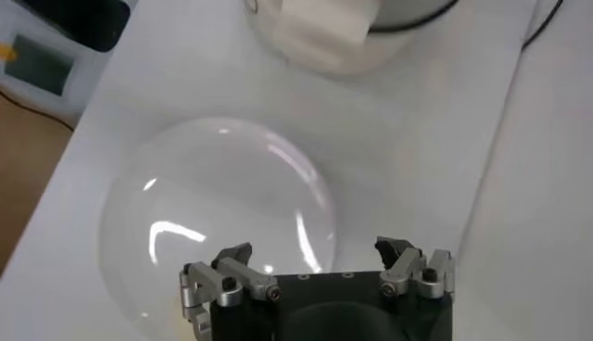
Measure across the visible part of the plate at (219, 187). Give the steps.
Real span ≈ 31.8 cm
Edges: (101, 273), (314, 167)
Span in the image = sqrt((314 - 101)^2 + (273 - 167)^2) = 238 px
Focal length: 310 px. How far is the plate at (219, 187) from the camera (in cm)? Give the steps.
Depth = focal length * real span / span in the image = 310 * 31.8 / 238 = 41.4 cm
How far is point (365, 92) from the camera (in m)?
0.486
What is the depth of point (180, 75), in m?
0.436
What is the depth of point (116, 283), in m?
0.402
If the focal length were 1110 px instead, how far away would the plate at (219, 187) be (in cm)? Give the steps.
Depth = focal length * real span / span in the image = 1110 * 31.8 / 238 = 148.3 cm
